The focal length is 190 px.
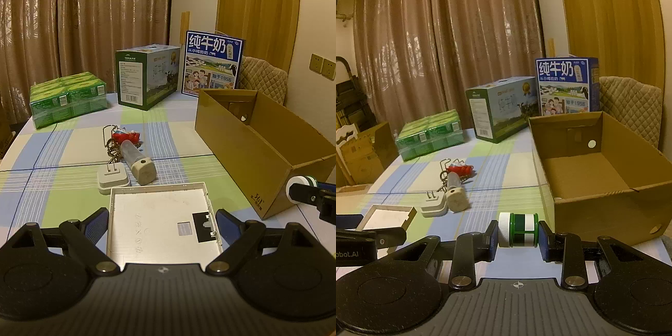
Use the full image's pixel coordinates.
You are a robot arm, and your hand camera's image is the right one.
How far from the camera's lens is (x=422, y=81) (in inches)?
60.37

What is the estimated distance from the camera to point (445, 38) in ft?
4.252

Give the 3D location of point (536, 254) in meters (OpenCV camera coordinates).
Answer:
(0.052, 0.143, 0.291)

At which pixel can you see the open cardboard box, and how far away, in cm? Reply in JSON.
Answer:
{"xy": [609, 207], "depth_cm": 20.7}

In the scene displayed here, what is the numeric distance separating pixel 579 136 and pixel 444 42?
143.5 centimetres

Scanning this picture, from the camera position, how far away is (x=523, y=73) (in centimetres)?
146.4

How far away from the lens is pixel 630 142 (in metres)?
0.350

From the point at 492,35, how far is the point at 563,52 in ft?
2.873

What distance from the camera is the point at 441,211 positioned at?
0.412 m

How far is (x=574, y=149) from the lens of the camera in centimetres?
52.4

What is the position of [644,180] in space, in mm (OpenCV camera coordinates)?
(278, 21, 312)

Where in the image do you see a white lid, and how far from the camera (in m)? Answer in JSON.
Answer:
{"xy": [504, 229], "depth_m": 0.126}

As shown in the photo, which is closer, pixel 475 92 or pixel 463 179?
pixel 463 179

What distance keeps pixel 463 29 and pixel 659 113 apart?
60.75 inches

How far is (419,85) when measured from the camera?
1.555 m

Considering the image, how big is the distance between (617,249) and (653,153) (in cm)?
29.9

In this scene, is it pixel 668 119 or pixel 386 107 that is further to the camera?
pixel 386 107

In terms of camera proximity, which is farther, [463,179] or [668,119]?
[668,119]

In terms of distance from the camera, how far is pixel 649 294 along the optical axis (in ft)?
0.123
